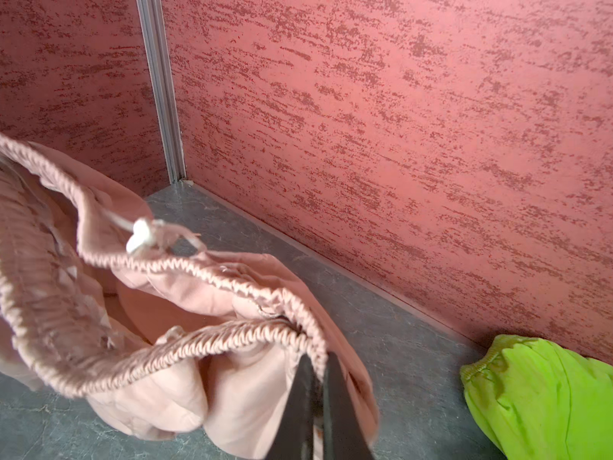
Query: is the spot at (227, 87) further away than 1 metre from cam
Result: No
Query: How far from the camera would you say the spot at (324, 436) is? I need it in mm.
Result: 62 millimetres
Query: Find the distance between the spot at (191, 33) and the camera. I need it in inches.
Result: 21.4 inches
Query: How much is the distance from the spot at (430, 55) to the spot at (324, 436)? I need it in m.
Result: 0.433 metres
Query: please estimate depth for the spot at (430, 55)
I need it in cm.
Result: 35.1 centimetres
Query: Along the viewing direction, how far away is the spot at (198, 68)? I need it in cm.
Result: 58.0 centimetres
